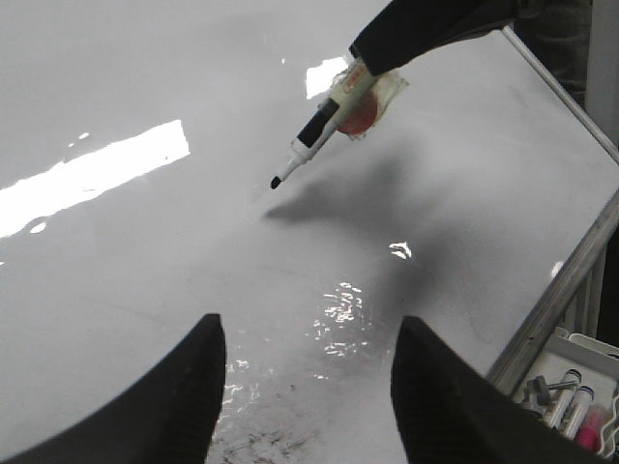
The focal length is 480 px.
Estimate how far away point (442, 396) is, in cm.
8.1
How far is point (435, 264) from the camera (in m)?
0.333
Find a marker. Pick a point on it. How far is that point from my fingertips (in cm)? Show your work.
Where the fingertips would meet: pixel (308, 348), depth ≈ 11.6 cm
Marker: pixel (349, 91), depth ≈ 25.3 cm
Forward = object depth − fingertip depth = 25.3 − 11.6 = 13.7 cm
Right of the fingertips ≈ 2.1 cm
Down from the fingertips ≈ -9.7 cm
Distance = √(forward² + right² + down²) = √(13.7² + 2.1² + (-9.7)²) = 16.9 cm
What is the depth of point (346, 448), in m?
0.242
